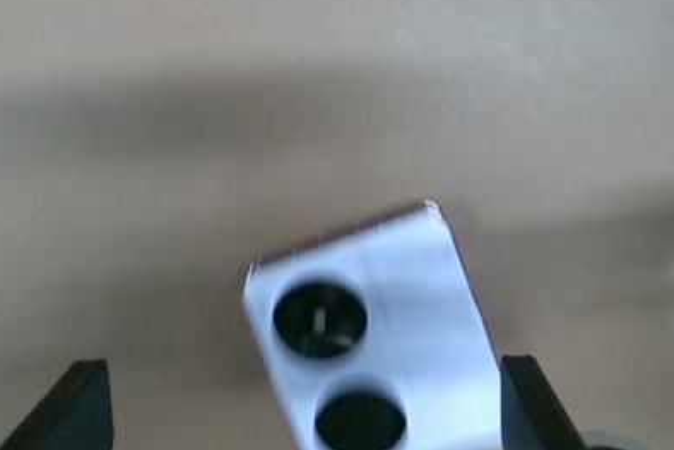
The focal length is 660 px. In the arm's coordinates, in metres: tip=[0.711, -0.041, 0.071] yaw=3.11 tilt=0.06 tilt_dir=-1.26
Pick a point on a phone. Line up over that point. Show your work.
Phone: pixel (375, 372)
Where the gripper would land: (320, 293)
Error right in the picture: about 0.019 m
Error up in the picture: about -0.028 m
Picture right, in the arm's axes = (cos(yaw), sin(yaw)) = (cos(3.11), sin(3.11)) = (-1.000, 0.032)
Picture up, in the arm's axes = (-sin(yaw), cos(yaw)) = (-0.032, -1.000)
Move = error right * picture right + error up * picture up = 0.019 * (-1.000, 0.032) + (-0.028) * (-0.032, -1.000) = (-0.018, 0.029) m
Goal = tip + move = (0.711, -0.041) + (-0.018, 0.029) = (0.693, -0.012) m
Distance to move = sqrt((-0.018)^2 + 0.029^2) = 0.034 m
Lined up before moving (within 0.02 m)? 0.034 >= 0.02, so no
